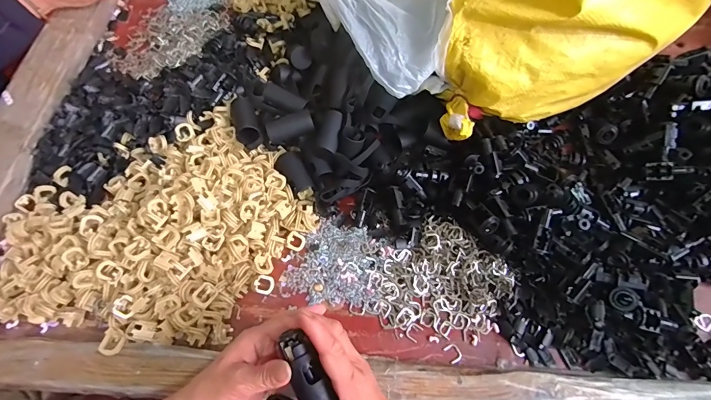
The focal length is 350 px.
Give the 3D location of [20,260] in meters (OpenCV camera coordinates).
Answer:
(-0.388, 0.070, 0.408)

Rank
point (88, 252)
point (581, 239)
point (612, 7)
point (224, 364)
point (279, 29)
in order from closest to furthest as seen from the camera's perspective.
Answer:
1. point (224, 364)
2. point (612, 7)
3. point (88, 252)
4. point (581, 239)
5. point (279, 29)

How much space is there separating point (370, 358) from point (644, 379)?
315mm

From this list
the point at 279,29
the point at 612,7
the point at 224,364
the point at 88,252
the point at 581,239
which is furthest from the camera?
the point at 279,29

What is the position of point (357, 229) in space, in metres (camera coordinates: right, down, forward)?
(0.003, 0.038, 0.461)

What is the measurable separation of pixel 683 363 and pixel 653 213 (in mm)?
190

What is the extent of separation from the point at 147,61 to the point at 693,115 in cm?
78.6

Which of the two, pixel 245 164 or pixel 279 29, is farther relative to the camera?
pixel 279 29

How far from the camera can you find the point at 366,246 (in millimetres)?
454

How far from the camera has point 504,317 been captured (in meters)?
0.428

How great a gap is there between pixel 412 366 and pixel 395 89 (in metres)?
0.332

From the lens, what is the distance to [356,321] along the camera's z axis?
0.423 m

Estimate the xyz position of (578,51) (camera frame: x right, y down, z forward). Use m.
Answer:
(0.250, -0.166, 0.393)

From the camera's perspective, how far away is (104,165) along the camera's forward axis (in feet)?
1.531

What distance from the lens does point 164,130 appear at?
1.517ft

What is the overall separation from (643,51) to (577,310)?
307 mm

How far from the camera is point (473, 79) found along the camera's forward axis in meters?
0.425

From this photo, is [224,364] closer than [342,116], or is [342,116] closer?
[224,364]

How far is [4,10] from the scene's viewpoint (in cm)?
46.9

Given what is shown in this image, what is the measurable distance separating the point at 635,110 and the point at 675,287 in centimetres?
25.2

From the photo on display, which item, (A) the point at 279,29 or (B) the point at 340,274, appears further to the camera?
(A) the point at 279,29

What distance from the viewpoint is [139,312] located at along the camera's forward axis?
1.271 feet

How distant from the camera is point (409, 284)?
0.440 meters
